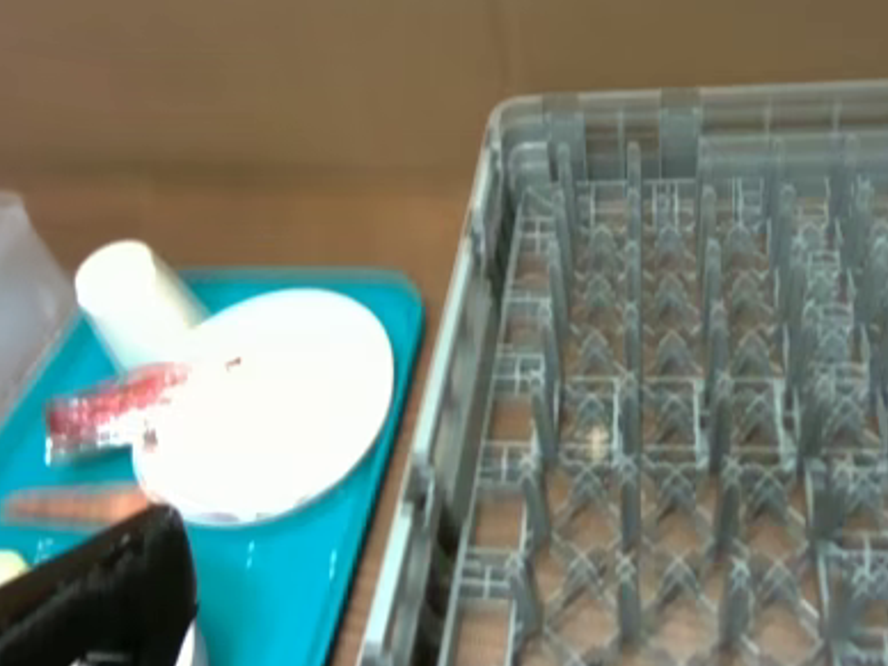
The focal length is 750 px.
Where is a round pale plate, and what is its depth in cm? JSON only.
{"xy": [266, 440], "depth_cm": 51.3}
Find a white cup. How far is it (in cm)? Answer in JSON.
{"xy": [140, 305], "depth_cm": 54.4}
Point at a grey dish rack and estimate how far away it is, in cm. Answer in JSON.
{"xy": [847, 303], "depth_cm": 54.2}
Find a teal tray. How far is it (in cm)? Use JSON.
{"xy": [278, 566], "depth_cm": 45.8}
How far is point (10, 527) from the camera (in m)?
0.500
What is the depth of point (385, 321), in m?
0.588
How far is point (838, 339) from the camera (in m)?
0.501
